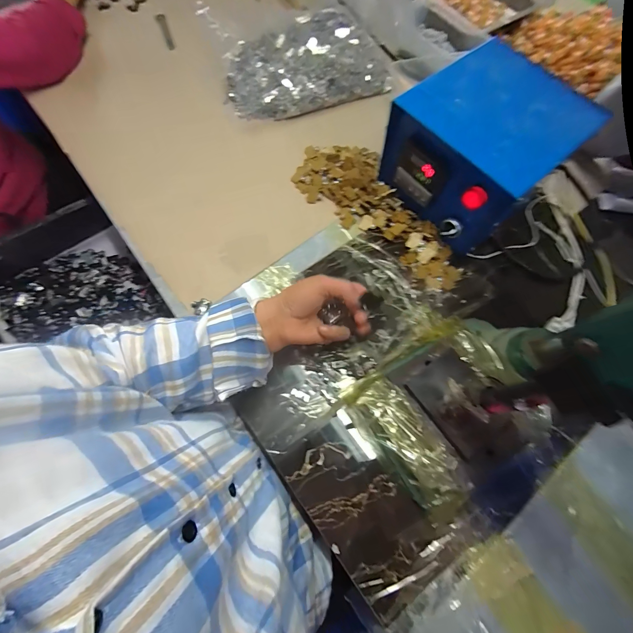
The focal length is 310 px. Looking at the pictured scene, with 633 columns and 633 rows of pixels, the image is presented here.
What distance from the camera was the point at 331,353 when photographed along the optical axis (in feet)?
1.311

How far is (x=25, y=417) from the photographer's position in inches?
7.05

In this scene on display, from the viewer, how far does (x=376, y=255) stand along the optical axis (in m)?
0.465

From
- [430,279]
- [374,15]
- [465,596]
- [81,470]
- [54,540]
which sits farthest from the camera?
[374,15]

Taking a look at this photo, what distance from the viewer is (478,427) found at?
0.335 m

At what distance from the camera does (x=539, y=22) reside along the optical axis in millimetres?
618

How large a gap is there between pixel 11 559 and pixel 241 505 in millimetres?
146

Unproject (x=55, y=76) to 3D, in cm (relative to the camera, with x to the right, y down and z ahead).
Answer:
(-45.6, -42.0, 53.6)

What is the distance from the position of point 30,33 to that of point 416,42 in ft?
2.194

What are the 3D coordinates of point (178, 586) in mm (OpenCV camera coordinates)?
(-73, 142, 162)

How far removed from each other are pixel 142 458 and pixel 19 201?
73.0 cm

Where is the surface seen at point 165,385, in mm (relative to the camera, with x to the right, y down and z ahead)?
(-151, 69, 306)

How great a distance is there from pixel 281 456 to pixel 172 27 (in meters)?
0.807

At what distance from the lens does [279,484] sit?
15.42 inches

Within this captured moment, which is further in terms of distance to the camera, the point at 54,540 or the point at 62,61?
the point at 62,61

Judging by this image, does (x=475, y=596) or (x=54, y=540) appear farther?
(x=475, y=596)

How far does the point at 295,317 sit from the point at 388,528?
9.99 inches

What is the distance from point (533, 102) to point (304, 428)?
1.576ft

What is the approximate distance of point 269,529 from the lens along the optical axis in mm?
261

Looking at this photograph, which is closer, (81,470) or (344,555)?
(81,470)

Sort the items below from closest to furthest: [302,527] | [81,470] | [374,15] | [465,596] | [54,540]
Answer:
[54,540], [81,470], [465,596], [302,527], [374,15]

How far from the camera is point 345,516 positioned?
34.2cm

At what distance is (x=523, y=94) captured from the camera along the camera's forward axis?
0.370 metres
